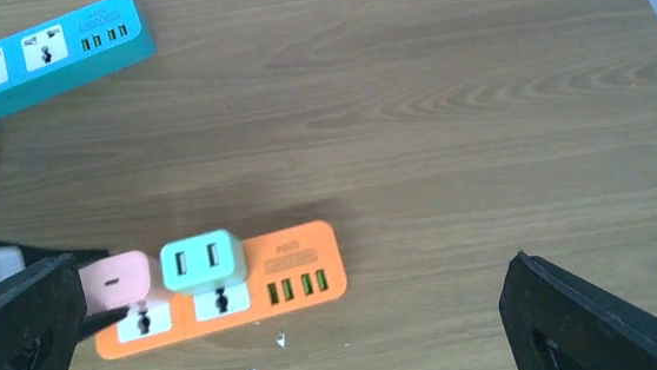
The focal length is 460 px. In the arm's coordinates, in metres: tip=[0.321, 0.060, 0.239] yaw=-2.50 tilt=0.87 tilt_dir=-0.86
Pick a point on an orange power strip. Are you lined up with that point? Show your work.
Orange power strip: at (296, 270)
Spot straight below the gripper: (322, 312)
Gap right in the image ≈ -0.016 m
Gap up in the image ≈ 0.024 m
Image right, in the arm's axes = (cos(yaw), sin(yaw)) = (cos(-2.50), sin(-2.50)) = (-0.801, -0.598)
Image up, in the arm's axes = (-sin(yaw), cos(yaw)) = (0.598, -0.801)
Move = gap right * image right + gap up * image up = -0.016 * (-0.801, -0.598) + 0.024 * (0.598, -0.801) = (0.027, -0.010) m
Target = tip + move = (0.321, 0.060) + (0.027, -0.010) = (0.348, 0.050) m
Distance to move = sqrt(0.027^2 + (-0.010)^2) = 0.029 m
Lined up (within 0.02 m)? 0.029 >= 0.02, so no
